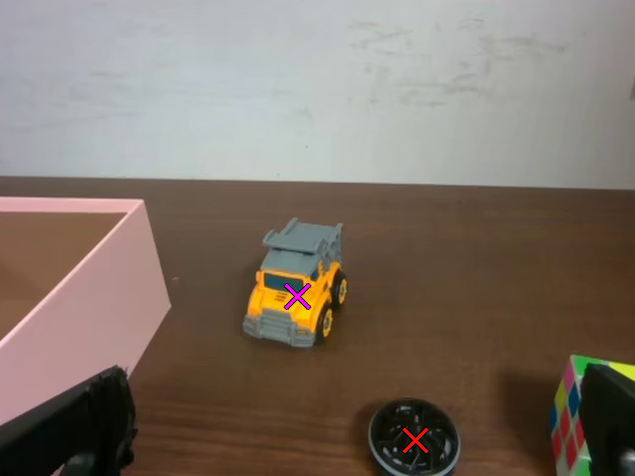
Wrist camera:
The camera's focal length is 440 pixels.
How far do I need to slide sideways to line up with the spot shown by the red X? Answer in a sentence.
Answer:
For the fingers to line up with the spot shown by the red X, the hand should shift 39 mm to the right.
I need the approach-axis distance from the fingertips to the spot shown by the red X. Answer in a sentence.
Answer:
Counting only the direction the gripper points, the spot shown by the red X is ahead of the jaw tips by 102 mm.
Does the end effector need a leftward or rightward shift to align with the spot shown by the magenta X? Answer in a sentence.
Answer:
In the photo, the spot shown by the magenta X is found to the left of the gripper.
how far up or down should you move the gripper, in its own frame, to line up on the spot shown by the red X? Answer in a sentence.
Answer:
On the wrist cam picture, the spot shown by the red X is away from where the fingers aim, vertically, by 136 mm down.
